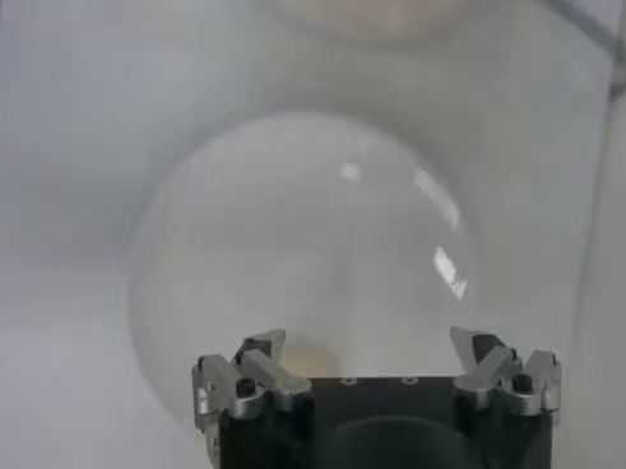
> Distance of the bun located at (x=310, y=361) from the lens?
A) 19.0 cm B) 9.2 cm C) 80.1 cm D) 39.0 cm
D
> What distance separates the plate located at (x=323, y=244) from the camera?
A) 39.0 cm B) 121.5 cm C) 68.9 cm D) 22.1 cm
A
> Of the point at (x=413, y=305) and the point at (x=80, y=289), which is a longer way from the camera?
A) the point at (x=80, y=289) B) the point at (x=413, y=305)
B
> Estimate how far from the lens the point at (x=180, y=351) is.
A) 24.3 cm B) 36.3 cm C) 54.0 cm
B
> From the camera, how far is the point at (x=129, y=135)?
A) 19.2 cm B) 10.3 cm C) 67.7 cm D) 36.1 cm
D
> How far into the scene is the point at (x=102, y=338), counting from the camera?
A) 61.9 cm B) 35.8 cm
B
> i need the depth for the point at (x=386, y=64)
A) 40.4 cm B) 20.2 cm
A
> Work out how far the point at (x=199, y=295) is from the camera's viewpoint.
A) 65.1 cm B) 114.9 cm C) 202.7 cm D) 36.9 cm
D
